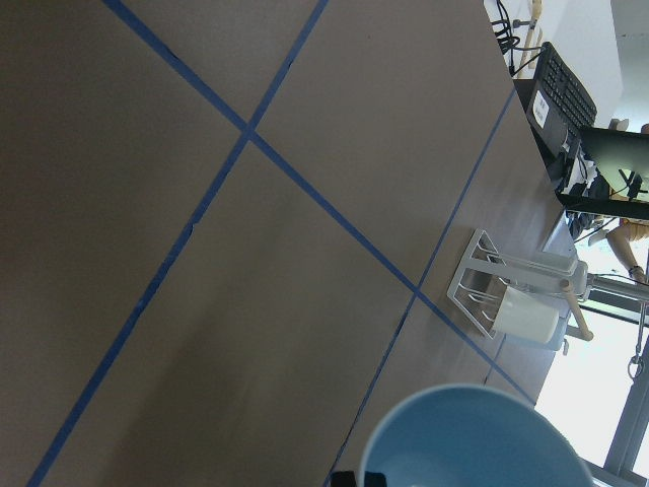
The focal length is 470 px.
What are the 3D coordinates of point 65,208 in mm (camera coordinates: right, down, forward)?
(-194, -28, 352)

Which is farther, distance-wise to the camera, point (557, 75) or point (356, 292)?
point (557, 75)

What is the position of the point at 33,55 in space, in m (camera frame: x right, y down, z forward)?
(-0.197, -0.129, 0.317)

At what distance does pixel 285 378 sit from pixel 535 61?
36.75 inches

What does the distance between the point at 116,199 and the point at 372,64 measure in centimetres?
33.2

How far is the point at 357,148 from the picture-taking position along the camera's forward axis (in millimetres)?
564

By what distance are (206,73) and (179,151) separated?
7.2 centimetres

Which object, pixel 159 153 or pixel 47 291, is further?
pixel 159 153

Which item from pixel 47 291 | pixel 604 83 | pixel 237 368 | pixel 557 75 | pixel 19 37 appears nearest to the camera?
pixel 19 37

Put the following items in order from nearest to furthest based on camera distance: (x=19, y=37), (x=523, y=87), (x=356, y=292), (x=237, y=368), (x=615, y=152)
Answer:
(x=19, y=37)
(x=237, y=368)
(x=356, y=292)
(x=523, y=87)
(x=615, y=152)

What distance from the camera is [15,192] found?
1.073 ft

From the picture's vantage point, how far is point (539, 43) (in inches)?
41.97

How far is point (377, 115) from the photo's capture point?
1.894 feet

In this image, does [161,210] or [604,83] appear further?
[604,83]

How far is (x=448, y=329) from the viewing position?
0.832 metres

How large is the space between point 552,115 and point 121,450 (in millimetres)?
1042

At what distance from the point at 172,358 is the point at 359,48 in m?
0.386

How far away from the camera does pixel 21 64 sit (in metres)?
0.313

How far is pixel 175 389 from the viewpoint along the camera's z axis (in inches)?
17.90

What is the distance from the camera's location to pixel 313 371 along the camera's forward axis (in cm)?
59.6

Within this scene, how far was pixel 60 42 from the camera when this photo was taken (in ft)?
1.071

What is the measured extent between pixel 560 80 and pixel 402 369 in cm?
85.6

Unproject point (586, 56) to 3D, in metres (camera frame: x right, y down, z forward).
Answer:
(0.718, -0.521, 1.289)
